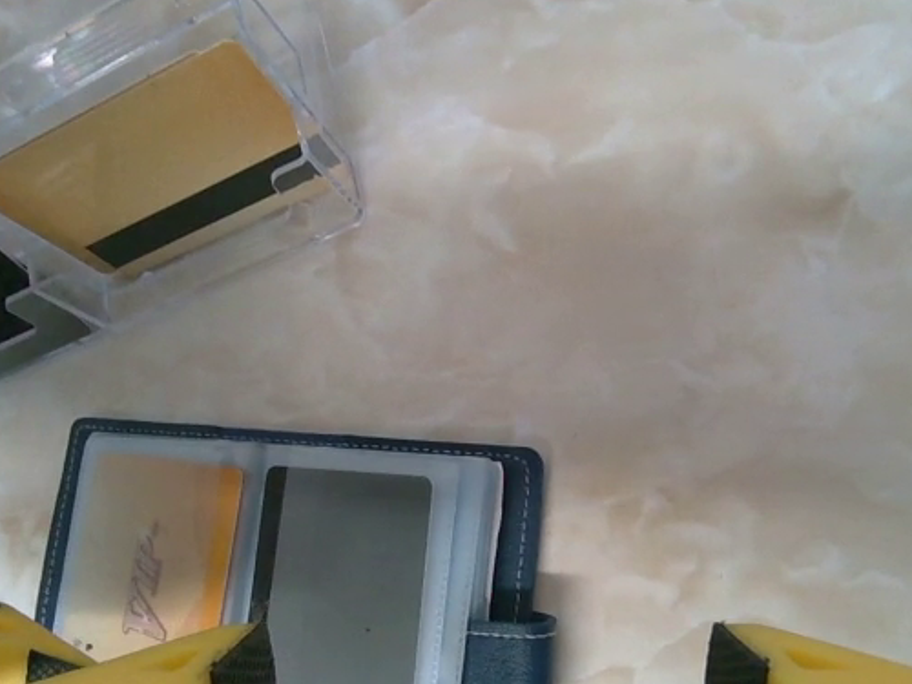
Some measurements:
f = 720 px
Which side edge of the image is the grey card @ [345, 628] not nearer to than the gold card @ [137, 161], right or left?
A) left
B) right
A
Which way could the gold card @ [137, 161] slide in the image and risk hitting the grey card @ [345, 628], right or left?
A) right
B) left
A
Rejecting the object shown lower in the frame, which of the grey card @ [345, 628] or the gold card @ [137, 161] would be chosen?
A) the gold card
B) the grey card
A
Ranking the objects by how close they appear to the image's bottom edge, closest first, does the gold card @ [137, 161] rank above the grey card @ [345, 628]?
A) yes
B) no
B
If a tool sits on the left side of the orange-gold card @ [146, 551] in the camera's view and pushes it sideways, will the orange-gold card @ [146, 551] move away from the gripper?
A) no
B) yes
A
